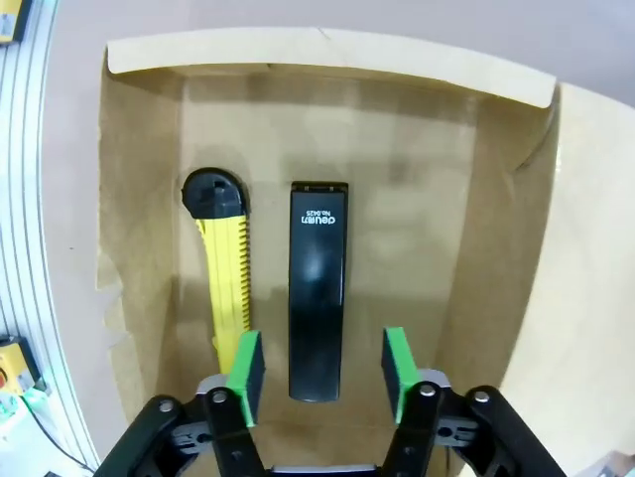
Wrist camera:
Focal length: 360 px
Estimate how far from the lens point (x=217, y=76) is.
7.4in.
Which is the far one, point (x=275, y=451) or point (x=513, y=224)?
Point (x=275, y=451).
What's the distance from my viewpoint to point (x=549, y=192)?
4.8in.
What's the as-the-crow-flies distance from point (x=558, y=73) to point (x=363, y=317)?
8.3in.
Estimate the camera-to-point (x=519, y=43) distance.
7.0in.
